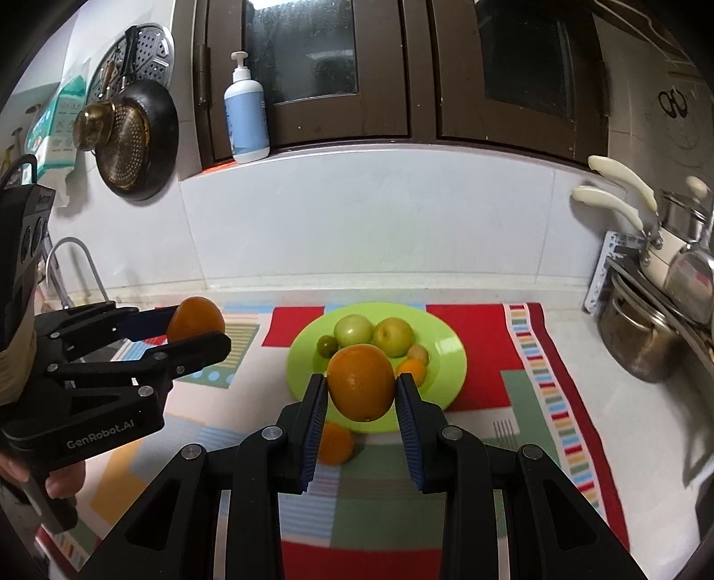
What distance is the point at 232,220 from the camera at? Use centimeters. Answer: 38.2 cm
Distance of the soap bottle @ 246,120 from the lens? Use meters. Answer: 0.299 m
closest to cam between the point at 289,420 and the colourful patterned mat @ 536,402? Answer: the point at 289,420
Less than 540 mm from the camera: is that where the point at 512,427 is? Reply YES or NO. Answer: YES
